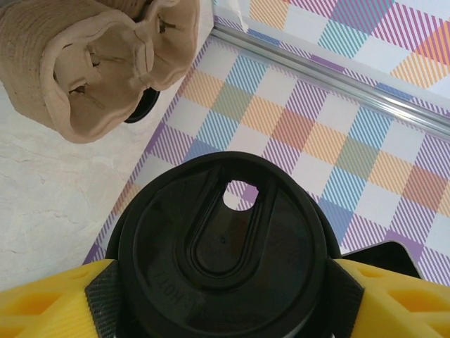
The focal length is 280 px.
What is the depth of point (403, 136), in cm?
70.6
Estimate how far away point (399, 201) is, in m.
0.680
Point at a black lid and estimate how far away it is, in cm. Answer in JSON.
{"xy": [211, 270], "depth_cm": 9.1}
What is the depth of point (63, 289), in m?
0.069
